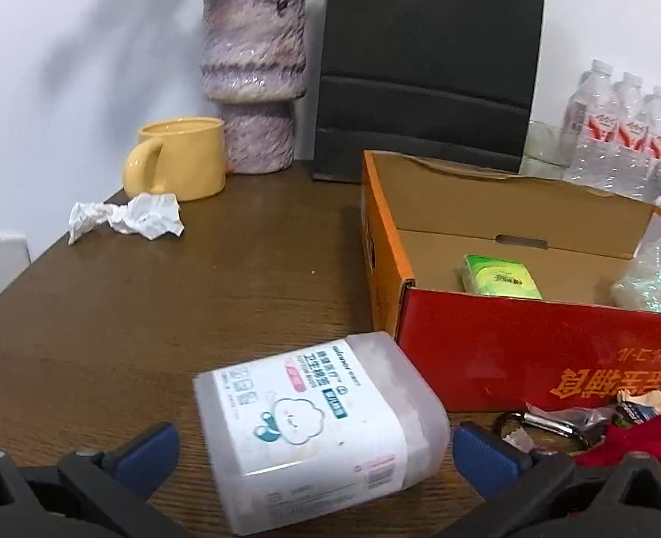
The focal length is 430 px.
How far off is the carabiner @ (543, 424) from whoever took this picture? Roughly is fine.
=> 7 in or so.
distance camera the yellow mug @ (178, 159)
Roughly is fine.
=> It's roughly 16 in from the lens.
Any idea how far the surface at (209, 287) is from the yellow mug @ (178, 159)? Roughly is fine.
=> It's about 7 in.
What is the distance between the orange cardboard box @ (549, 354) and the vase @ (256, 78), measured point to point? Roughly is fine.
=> 17 in
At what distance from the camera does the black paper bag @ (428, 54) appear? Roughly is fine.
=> The black paper bag @ (428, 54) sits about 18 in away.
